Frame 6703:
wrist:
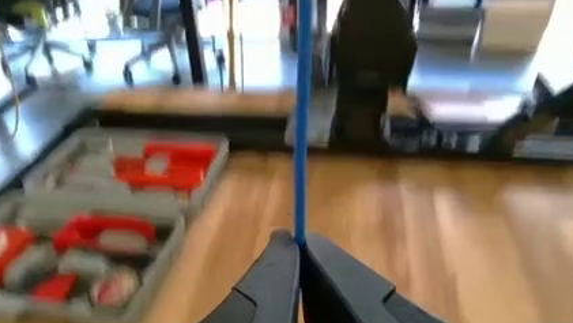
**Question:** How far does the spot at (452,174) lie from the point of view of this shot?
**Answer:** I'd say 49 centimetres.

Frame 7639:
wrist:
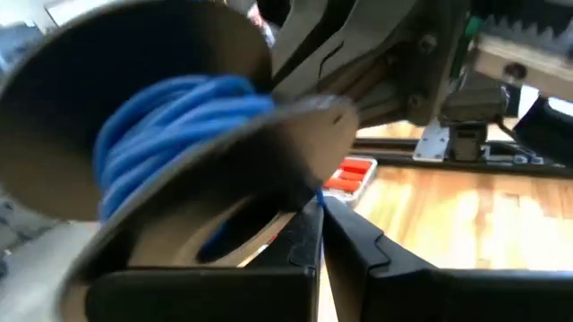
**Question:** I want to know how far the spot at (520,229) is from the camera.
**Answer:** Depth: 36 centimetres.

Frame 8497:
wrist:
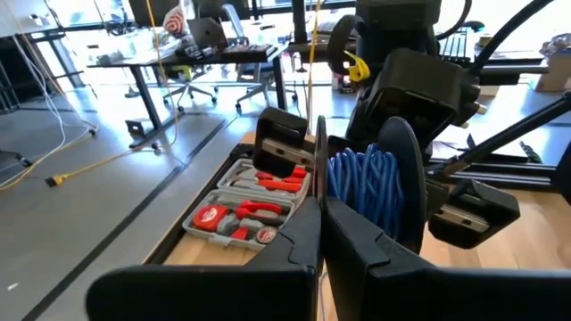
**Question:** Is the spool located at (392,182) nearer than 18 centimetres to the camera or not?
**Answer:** yes

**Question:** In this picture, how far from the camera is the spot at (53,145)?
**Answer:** The depth is 297 centimetres.

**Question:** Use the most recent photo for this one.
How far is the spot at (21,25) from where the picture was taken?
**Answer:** Its depth is about 326 centimetres.

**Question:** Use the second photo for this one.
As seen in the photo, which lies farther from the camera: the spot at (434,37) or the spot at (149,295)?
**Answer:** The spot at (434,37) is deeper.

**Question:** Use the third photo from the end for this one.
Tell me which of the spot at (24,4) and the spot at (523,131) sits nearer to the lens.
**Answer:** the spot at (523,131)

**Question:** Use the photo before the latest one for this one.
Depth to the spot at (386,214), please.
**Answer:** I'd say 44 centimetres.

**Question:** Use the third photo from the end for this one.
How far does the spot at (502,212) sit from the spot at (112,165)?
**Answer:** That's roughly 41 centimetres.

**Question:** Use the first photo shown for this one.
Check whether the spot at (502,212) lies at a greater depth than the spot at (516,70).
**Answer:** no

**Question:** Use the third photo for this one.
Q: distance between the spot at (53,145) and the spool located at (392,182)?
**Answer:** About 378 centimetres, straight-line.

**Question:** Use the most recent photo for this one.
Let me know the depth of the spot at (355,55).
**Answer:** Approximately 24 centimetres.

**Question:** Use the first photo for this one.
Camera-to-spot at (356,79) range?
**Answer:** I'd say 46 centimetres.

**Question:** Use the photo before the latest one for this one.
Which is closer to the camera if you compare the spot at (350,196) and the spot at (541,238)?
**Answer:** The spot at (541,238).

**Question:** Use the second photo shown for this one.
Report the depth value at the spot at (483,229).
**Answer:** Depth: 37 centimetres.

